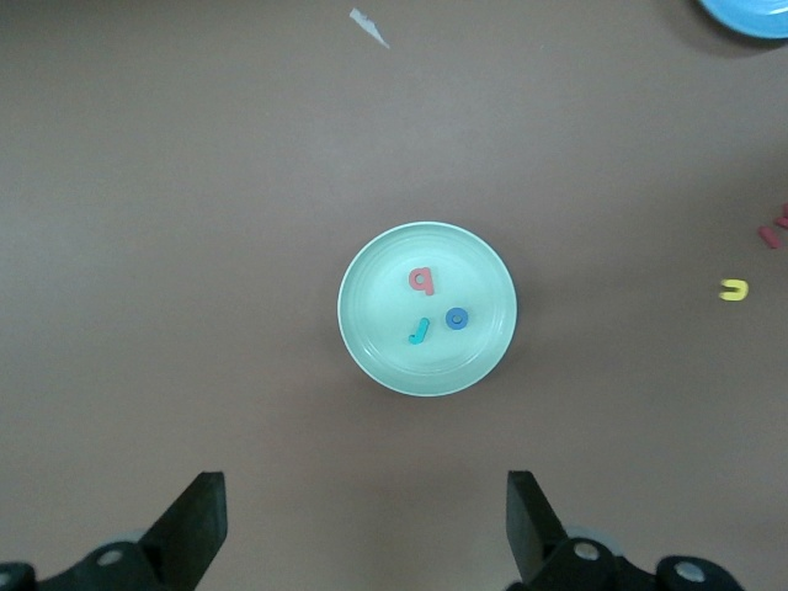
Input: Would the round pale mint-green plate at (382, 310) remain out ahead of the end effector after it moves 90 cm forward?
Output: No
